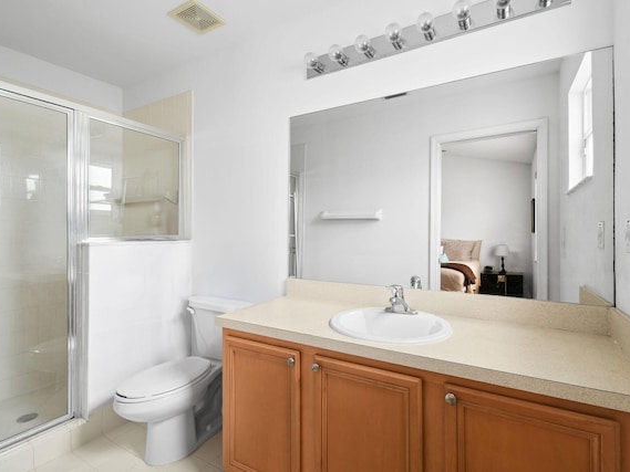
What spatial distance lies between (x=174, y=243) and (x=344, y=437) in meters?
1.68

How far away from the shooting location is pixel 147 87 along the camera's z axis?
8.72ft

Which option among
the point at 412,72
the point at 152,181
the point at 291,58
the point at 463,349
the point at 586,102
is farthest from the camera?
the point at 152,181

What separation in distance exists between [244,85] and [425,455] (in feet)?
7.11

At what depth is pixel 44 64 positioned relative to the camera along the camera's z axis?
237 centimetres

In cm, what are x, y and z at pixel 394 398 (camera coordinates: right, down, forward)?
(26, 54, 106)

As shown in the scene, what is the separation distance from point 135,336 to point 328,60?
1983mm

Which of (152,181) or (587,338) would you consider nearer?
(587,338)

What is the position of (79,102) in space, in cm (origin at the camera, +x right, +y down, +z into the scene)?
(-184, -105, 257)

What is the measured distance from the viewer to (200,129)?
2.34 meters

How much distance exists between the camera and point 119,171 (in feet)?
6.97

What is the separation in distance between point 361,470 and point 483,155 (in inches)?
53.1

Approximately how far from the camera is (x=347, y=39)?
1732 millimetres

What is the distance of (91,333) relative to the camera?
1822 mm

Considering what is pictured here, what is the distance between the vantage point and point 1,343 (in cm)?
195

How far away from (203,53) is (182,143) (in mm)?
638

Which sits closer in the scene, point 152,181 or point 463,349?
point 463,349

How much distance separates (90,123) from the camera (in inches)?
75.9

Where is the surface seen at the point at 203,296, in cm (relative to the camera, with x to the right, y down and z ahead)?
(-78, 42, 227)

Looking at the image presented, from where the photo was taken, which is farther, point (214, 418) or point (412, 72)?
point (214, 418)

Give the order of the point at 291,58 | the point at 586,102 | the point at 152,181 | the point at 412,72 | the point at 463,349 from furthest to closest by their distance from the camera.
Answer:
1. the point at 152,181
2. the point at 291,58
3. the point at 412,72
4. the point at 586,102
5. the point at 463,349

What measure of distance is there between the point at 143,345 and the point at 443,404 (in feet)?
5.99

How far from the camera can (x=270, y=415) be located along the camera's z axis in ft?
4.36
